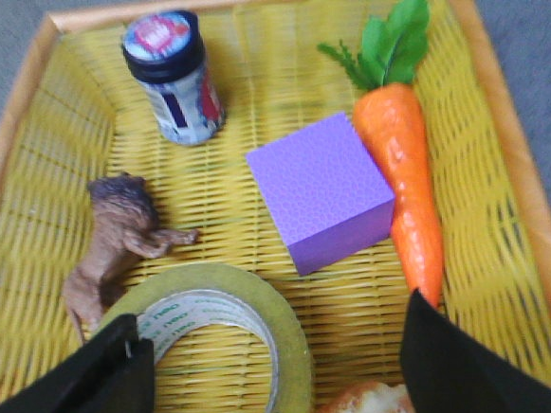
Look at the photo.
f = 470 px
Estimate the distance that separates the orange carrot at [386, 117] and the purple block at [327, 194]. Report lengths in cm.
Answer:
approx. 7.1 cm
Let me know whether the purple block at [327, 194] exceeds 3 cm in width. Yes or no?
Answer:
yes
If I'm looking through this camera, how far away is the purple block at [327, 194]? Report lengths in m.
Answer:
approx. 0.234 m
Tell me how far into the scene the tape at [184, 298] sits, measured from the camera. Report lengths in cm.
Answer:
approx. 23.6 cm
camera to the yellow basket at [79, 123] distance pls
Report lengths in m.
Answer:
approx. 0.320 m
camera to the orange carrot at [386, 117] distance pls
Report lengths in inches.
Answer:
approx. 10.7 in
